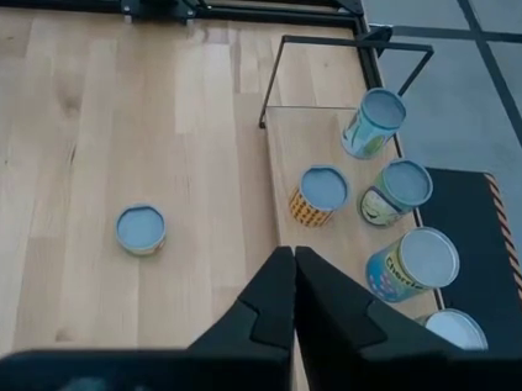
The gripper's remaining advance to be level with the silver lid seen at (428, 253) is 292 millimeters.
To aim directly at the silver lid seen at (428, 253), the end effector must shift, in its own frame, down.
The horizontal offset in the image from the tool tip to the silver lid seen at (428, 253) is 184 millimeters to the right.
